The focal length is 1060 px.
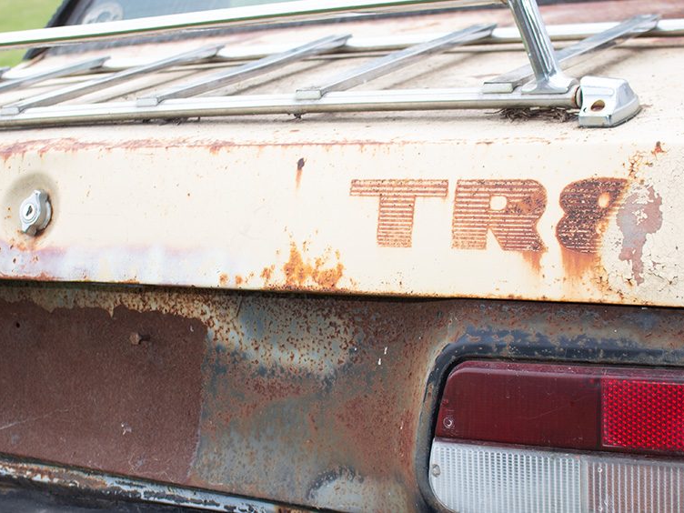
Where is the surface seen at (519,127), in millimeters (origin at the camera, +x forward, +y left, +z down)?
(1479, -245, -178)

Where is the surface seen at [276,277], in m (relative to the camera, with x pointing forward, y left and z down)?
(1.49, 0.09, 0.03)

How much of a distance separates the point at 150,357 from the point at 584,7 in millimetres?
1323

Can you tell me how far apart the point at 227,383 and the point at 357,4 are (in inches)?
24.9

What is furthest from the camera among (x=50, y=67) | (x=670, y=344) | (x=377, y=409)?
(x=50, y=67)

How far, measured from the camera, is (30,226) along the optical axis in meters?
1.65

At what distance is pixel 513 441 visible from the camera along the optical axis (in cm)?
143

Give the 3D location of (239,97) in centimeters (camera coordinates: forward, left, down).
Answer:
(176, 17, -26)

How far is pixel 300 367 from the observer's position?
1.66 m

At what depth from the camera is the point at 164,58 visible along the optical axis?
7.96 feet

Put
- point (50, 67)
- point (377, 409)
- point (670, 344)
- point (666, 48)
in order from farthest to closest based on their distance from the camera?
point (50, 67) > point (666, 48) > point (377, 409) > point (670, 344)

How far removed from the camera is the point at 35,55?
3.07 metres

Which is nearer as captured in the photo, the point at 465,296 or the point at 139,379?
the point at 465,296

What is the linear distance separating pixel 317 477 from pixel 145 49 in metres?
1.44

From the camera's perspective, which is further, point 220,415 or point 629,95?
point 220,415

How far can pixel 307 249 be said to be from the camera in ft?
4.83

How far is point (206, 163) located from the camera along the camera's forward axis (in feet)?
5.08

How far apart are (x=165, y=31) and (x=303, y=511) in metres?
0.81

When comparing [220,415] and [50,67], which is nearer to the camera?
[220,415]

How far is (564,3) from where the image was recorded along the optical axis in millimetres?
2460

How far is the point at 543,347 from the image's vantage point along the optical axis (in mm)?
1417

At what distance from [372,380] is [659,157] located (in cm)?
55

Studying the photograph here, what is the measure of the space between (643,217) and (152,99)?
896 millimetres
